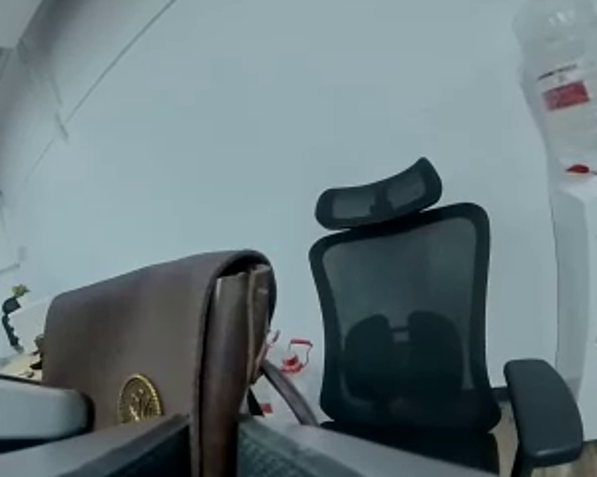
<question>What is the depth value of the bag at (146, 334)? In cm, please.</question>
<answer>11.2</answer>
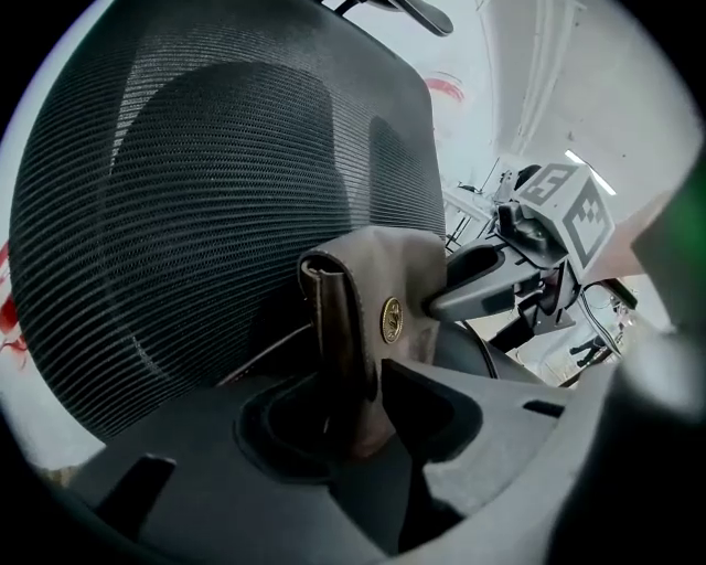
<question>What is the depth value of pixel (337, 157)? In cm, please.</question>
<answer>11.2</answer>
